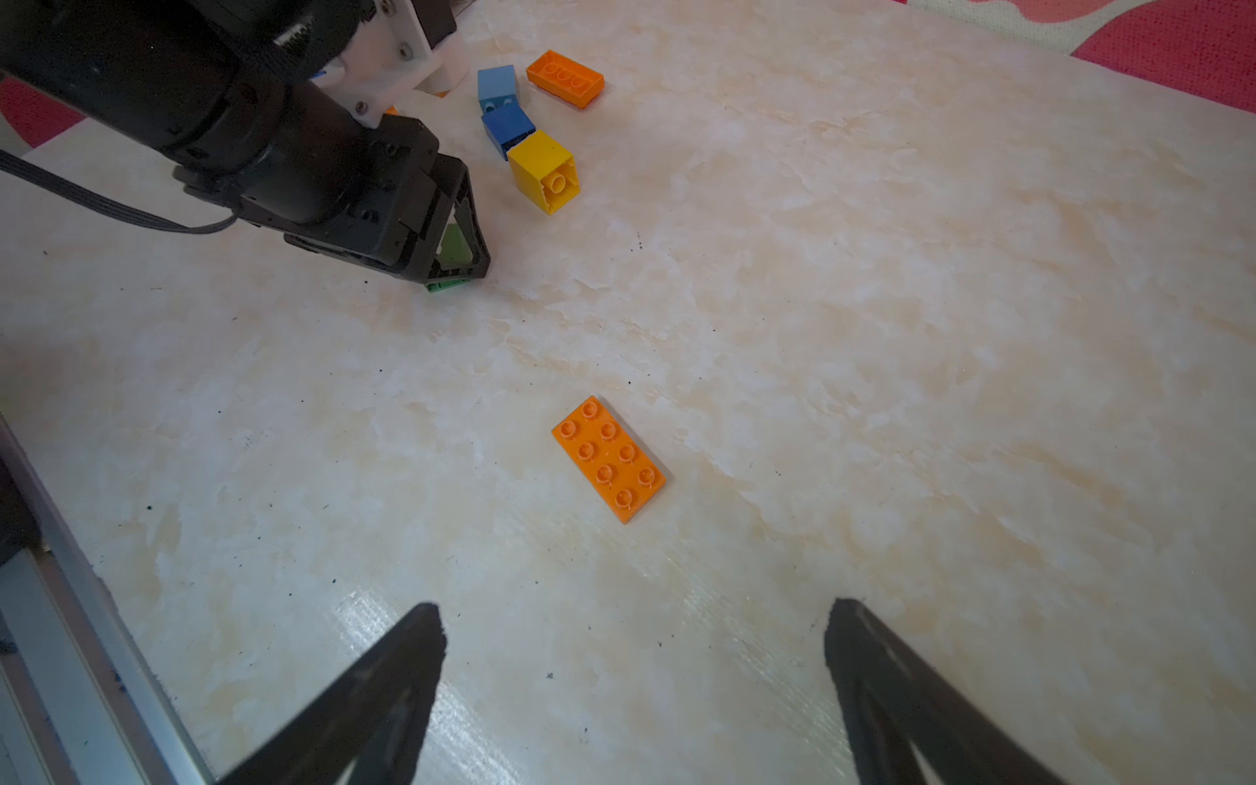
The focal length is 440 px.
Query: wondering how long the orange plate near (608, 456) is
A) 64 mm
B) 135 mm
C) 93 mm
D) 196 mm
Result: A) 64 mm
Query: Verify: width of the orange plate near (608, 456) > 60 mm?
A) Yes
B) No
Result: B) No
